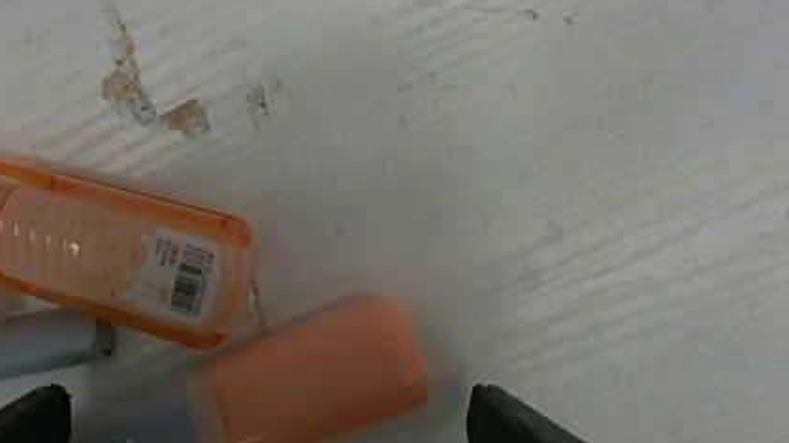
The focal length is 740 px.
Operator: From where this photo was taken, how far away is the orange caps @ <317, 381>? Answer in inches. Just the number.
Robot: 5.6
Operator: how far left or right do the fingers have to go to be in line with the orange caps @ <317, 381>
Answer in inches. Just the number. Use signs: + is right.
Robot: 0.3
